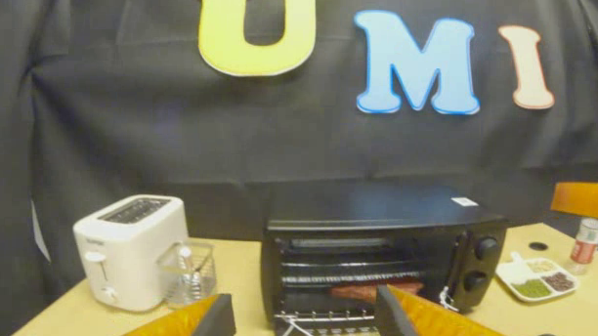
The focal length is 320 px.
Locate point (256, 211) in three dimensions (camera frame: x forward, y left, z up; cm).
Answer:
(79.5, 10.9, -12.8)

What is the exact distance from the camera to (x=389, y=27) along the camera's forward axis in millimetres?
737

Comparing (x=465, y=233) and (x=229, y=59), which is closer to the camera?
(x=465, y=233)

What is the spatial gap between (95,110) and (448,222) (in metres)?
0.845

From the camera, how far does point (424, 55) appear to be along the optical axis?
0.753 m

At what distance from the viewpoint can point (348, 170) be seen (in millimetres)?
785

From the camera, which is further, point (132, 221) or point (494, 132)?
point (494, 132)

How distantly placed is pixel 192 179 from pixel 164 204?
0.689ft

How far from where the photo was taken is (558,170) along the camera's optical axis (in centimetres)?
78.8

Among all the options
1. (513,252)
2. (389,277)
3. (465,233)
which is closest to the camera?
(465,233)

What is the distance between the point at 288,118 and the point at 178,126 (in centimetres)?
27.9

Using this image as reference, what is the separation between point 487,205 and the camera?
2.635 ft

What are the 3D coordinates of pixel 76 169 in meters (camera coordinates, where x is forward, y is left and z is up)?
(0.707, 0.612, -0.014)

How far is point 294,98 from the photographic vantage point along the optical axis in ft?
2.458

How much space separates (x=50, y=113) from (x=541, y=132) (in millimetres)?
1478

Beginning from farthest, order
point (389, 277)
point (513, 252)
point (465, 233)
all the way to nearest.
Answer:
point (513, 252)
point (389, 277)
point (465, 233)

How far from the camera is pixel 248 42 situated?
2.412 ft

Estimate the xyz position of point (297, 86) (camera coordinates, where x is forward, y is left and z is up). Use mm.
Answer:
(745, 3, 227)

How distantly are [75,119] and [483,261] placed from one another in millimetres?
978

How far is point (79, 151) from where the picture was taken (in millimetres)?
704

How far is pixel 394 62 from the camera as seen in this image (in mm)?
752

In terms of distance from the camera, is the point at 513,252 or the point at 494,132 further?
the point at 494,132

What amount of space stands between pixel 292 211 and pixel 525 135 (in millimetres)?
800
